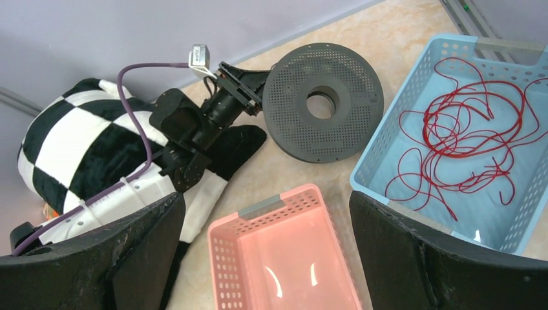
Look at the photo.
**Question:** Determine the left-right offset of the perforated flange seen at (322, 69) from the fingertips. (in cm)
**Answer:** Seen from the wrist camera, the perforated flange seen at (322, 69) is offset from the fingertips by 8.6 cm to the right.

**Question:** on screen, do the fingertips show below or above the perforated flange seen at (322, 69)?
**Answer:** In the picture, the fingertips are below the perforated flange seen at (322, 69).

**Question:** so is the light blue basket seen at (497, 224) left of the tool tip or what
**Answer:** no

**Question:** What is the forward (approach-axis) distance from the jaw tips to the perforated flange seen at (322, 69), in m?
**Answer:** Looking down the gripper's axis, the fingertips are behind the perforated flange seen at (322, 69) by 0.331 m.

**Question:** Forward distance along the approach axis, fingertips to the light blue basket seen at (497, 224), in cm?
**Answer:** Only counting the approach direction, the light blue basket seen at (497, 224) is forward of the fingertip plane by 9.4 cm.

